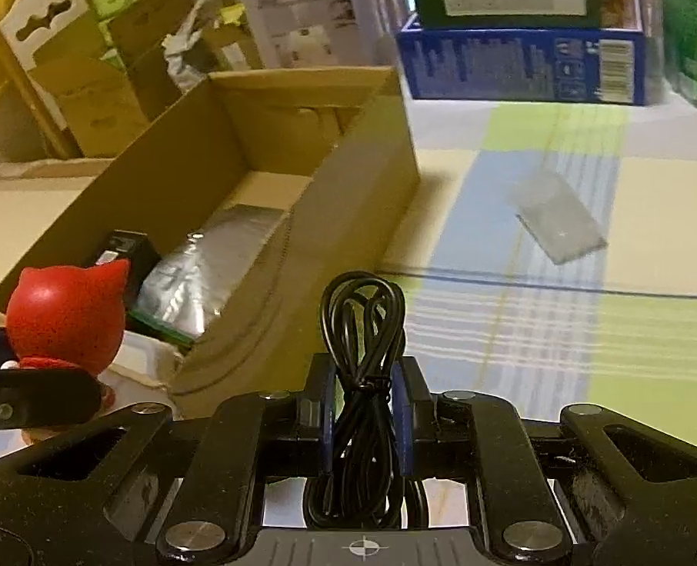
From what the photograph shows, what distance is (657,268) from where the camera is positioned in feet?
1.354

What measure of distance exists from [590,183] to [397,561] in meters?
0.507

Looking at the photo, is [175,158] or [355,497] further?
[175,158]

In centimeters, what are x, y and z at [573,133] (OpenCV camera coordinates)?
(23.5, -15.3, 55.4)

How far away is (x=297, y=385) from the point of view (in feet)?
1.309

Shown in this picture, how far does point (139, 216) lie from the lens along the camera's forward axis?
1.681 ft

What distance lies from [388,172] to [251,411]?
16.17 inches

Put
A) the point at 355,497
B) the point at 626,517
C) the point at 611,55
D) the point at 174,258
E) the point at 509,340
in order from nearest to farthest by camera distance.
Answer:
the point at 626,517 < the point at 355,497 < the point at 509,340 < the point at 174,258 < the point at 611,55

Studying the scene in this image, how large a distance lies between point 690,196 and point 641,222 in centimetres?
6.2

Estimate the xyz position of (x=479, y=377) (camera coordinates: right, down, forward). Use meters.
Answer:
(0.092, 0.067, 0.395)

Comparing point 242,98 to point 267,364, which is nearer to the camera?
point 267,364

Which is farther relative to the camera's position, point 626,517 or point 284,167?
point 284,167

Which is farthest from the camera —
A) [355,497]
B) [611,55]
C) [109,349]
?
[611,55]

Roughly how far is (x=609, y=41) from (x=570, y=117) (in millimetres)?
95

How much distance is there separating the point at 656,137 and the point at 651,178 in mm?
68

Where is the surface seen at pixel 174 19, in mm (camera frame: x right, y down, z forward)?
(-461, -678, 1341)

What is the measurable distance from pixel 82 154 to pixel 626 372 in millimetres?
1500

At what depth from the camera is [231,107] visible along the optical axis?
0.579m

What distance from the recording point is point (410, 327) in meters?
0.443

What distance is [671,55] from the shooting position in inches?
21.39

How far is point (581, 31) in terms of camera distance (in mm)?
521

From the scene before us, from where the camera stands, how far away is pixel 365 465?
4.91 inches

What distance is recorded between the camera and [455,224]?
0.507m
